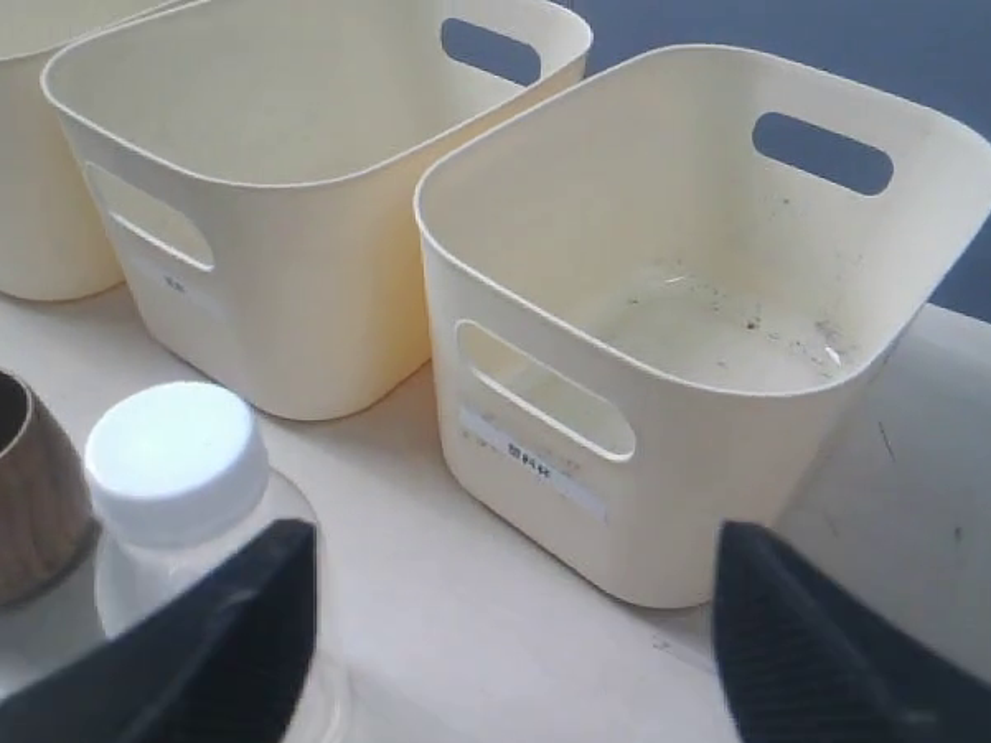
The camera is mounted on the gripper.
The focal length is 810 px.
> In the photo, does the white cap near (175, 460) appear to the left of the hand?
Yes
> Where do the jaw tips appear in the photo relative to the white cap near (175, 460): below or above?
Below
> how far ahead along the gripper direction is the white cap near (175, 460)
0.068 meters
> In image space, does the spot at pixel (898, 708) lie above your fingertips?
No
